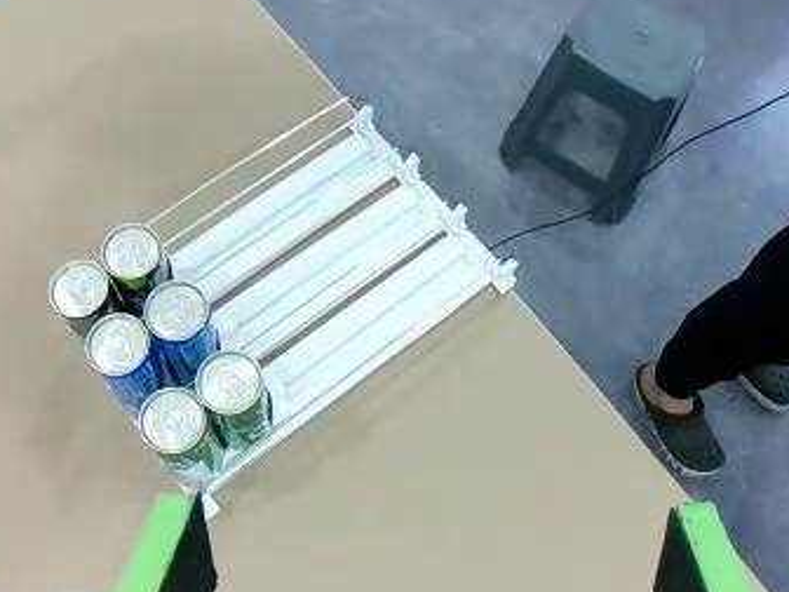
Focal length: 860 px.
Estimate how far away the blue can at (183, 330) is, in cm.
74.3
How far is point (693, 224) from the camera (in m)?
1.89
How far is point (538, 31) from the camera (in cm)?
212.1
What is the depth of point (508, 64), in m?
2.08
